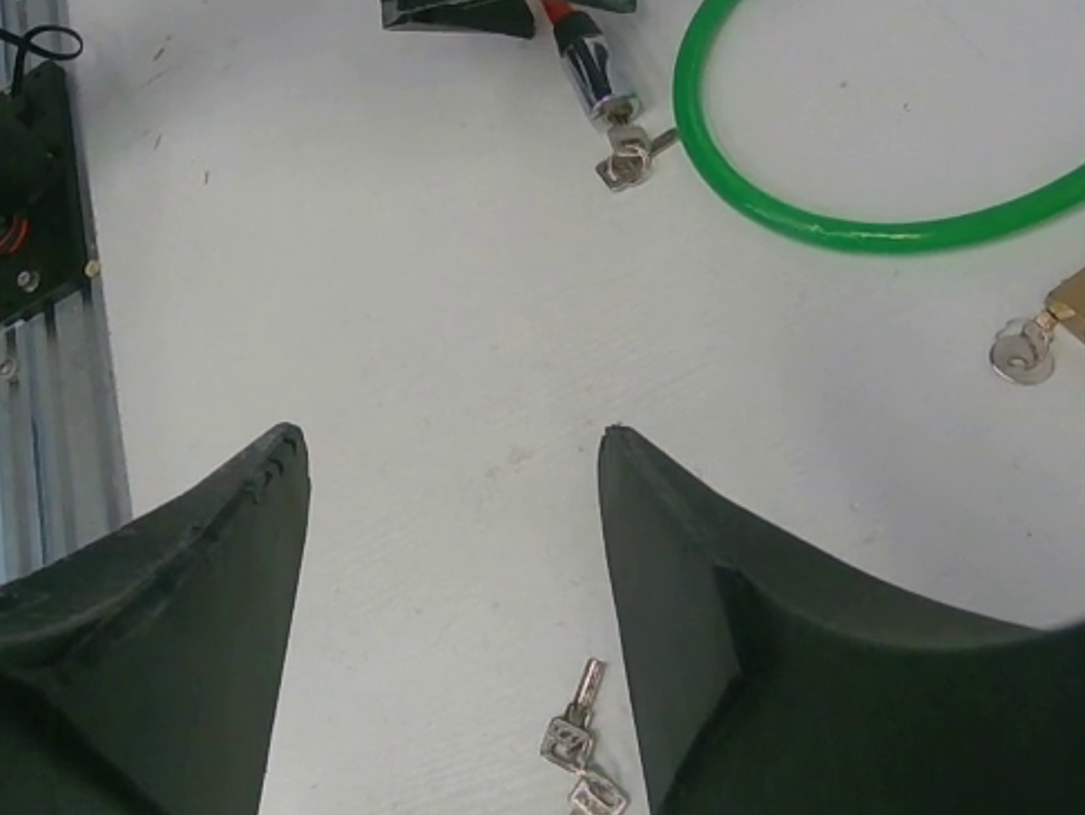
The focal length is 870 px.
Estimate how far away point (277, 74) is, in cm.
52.0
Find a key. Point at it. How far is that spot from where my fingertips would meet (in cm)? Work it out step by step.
Where the fingertips would meet: pixel (454, 444), depth ≈ 14.9 cm
Key: pixel (565, 746), depth ≈ 32.3 cm
Forward = object depth - fingertip depth = 32.3 - 14.9 = 17.4 cm
Right of the fingertips ≈ 4.0 cm
Down from the fingertips ≈ 13.4 cm
Straight-line distance = √(forward² + right² + down²) = √(17.4² + 4.0² + 13.4²) = 22.3 cm
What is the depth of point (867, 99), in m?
0.366
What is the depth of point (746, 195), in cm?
36.5
